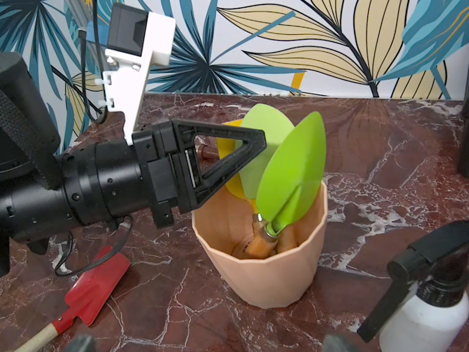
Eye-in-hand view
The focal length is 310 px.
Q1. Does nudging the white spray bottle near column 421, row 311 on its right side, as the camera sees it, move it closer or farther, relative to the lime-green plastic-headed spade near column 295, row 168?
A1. closer

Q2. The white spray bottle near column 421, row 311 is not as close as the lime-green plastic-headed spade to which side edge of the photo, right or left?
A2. left

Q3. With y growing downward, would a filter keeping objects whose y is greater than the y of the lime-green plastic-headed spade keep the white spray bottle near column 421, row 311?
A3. yes

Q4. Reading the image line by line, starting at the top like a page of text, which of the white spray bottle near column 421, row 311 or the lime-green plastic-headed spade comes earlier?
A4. the lime-green plastic-headed spade

